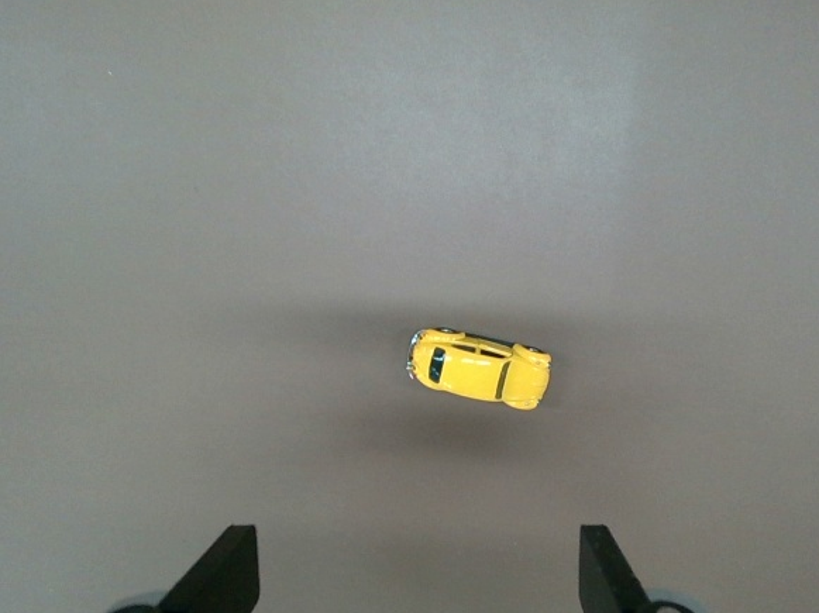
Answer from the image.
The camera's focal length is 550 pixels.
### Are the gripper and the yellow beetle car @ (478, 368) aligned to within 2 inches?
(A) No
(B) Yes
B

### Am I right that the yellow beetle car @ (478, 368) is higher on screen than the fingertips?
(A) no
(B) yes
B

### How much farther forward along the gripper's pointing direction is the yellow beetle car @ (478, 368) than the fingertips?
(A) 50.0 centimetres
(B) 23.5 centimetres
B

